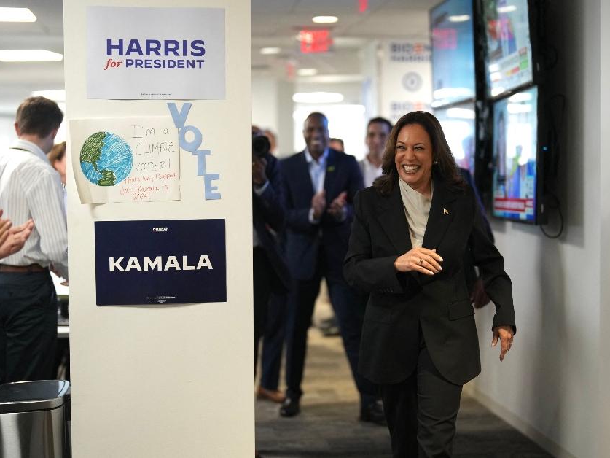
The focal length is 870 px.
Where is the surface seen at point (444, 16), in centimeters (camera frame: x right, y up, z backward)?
(98, 149, -609)

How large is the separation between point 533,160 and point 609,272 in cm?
80

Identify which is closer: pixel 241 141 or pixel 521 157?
pixel 241 141

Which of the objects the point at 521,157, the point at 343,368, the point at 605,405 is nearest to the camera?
the point at 605,405

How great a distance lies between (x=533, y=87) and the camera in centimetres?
420

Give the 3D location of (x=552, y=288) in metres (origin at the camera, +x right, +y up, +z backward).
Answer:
(1.27, -0.31, -4.44)

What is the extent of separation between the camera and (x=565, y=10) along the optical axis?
13.8ft

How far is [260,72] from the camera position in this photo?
15812mm

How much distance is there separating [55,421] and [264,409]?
239 centimetres

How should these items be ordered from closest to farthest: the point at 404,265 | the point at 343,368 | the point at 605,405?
the point at 404,265 < the point at 605,405 < the point at 343,368

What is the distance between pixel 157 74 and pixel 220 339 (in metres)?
1.02

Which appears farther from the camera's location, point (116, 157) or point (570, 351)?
point (570, 351)

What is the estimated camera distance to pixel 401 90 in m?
10.2

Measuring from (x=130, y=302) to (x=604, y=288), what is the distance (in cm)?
202

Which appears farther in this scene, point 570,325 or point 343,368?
point 343,368

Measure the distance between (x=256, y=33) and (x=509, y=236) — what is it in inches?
220

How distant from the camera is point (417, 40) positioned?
10328mm

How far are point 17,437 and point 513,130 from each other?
2860 millimetres

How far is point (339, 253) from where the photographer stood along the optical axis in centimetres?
524

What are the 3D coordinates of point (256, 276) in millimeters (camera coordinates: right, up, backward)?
(-262, -257, -4777)

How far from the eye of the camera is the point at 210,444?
3.38m

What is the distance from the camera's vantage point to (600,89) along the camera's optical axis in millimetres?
3797

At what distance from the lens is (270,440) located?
4.90 m
